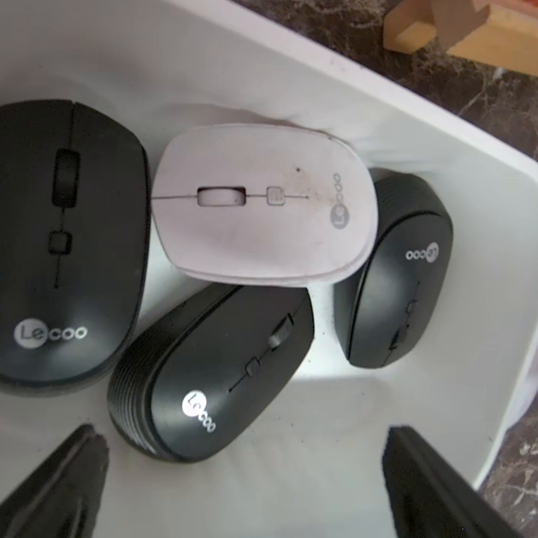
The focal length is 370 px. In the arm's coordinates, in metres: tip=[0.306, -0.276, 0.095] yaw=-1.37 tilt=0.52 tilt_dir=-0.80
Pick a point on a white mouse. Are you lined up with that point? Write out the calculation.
White mouse: at (266, 205)
Spot straight below the gripper: (188, 354)
Offset right in the picture: about 0.029 m
Offset up in the picture: about 0.052 m
Picture right, in the arm's axes = (cos(yaw), sin(yaw)) = (cos(-1.37), sin(-1.37)) = (0.199, -0.980)
Picture up, in the arm's axes = (-sin(yaw), cos(yaw)) = (0.980, 0.199)
Move = offset right * picture right + offset up * picture up = 0.029 * (0.199, -0.980) + 0.052 * (0.980, 0.199) = (0.057, -0.018) m
New position = tip + move = (0.306, -0.276) + (0.057, -0.018) = (0.363, -0.294) m
Distance to move = sqrt(0.057^2 + (-0.018)^2) = 0.060 m
Lined up (within 0.02 m)? 0.060 >= 0.02, so no
